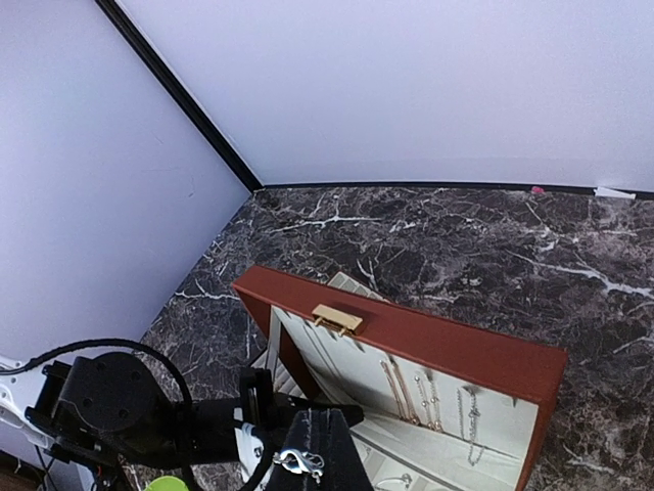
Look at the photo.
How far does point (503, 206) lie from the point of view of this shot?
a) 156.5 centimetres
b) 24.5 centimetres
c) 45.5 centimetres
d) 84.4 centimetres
c)
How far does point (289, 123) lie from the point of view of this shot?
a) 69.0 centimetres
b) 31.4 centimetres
a)
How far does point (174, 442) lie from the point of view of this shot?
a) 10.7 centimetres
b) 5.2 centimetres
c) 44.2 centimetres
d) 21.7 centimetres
d)
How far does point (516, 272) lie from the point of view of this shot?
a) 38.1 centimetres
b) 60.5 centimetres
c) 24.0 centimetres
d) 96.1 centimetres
a)
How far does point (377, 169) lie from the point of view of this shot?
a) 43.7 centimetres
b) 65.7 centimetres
b)
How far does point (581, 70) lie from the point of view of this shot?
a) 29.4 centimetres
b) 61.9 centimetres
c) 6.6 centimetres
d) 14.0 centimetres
a)
